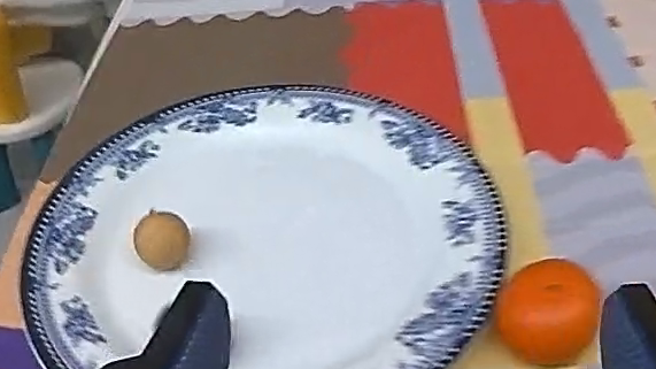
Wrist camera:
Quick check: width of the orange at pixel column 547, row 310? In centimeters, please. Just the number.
4.0
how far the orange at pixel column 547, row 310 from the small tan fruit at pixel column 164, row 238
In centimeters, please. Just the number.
15.5
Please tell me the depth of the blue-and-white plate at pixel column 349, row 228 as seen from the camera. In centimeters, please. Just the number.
31.7
